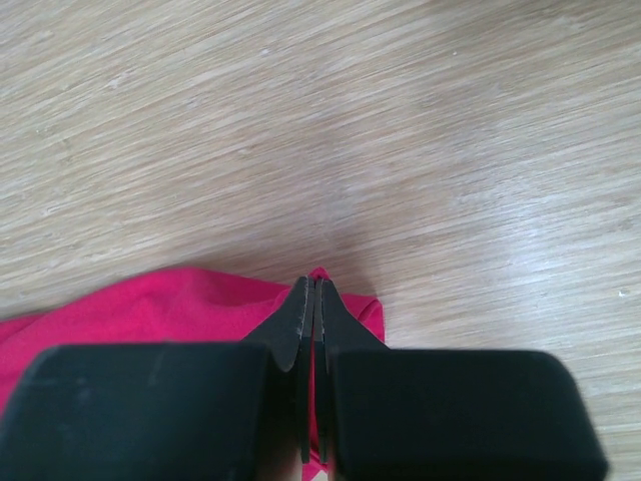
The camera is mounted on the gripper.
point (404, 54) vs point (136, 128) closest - point (404, 54)
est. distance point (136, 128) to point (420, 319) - 21 cm
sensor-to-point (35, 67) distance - 26 cm
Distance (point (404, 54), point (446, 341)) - 16 cm
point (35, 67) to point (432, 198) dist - 27 cm
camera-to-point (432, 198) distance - 22 cm
